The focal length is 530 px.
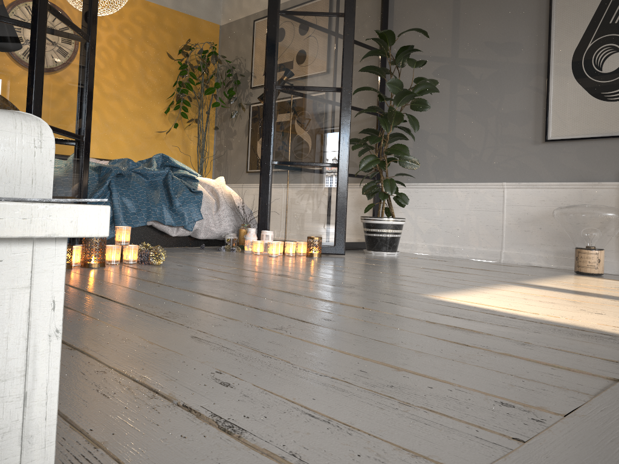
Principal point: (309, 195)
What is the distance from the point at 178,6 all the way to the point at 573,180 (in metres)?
4.83

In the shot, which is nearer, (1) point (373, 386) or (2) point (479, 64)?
(1) point (373, 386)

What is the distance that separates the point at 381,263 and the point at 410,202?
1.29 meters

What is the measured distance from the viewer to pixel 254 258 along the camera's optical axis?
135 inches

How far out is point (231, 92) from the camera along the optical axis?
5.99 meters

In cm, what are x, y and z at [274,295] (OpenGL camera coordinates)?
(-13, -37, -201)

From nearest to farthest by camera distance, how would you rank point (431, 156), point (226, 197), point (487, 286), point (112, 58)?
point (487, 286), point (226, 197), point (431, 156), point (112, 58)

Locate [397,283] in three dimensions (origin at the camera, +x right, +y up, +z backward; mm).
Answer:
(415, -413, -2521)

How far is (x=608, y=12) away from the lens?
356cm

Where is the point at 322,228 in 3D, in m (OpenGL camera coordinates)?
(0.09, -0.24, -3.88)

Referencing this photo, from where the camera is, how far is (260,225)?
12.7 feet

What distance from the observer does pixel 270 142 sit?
3894 mm

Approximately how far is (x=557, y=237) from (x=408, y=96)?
144 centimetres

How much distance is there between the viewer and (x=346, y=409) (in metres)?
0.88

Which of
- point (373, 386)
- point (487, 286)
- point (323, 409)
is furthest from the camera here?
point (487, 286)

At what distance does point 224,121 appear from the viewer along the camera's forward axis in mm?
6651

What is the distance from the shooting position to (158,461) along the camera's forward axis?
677 mm

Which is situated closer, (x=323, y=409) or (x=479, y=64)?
(x=323, y=409)

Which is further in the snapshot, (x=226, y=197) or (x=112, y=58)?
(x=112, y=58)

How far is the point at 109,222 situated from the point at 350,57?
12.0ft

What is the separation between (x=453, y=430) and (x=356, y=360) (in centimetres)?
38

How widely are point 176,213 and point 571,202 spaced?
2765 mm

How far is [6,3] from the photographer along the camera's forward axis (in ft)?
8.87
